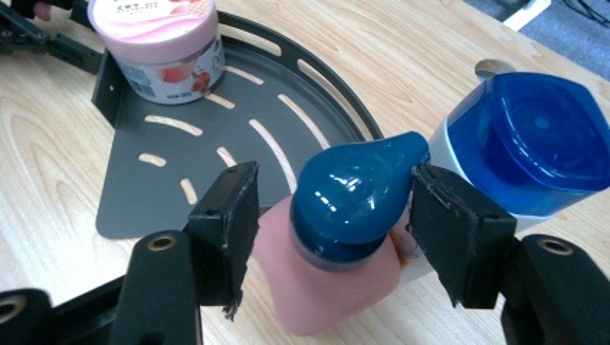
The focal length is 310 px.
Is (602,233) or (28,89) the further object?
(28,89)

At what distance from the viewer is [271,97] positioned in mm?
300

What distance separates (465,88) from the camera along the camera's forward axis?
1.056 ft

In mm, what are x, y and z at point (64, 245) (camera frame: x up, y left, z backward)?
(-54, 175, -226)

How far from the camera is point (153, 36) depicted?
0.23m

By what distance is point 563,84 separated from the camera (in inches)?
3.79

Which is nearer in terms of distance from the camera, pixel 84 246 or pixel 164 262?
pixel 164 262

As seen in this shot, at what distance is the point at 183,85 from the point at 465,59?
0.30m

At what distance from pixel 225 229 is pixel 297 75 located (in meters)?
0.26

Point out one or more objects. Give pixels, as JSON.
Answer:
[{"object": "pink bottle", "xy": [334, 276]}]

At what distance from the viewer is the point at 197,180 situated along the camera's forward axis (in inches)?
10.05

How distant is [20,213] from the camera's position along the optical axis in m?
0.24

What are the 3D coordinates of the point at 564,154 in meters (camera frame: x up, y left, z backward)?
(0.005, -0.072, -0.086)

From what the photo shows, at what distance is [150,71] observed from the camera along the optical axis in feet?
0.82

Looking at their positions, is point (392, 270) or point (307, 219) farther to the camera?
point (392, 270)

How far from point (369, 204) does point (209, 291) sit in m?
0.05

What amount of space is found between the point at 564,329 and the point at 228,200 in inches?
2.74

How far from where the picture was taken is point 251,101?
29.7 centimetres
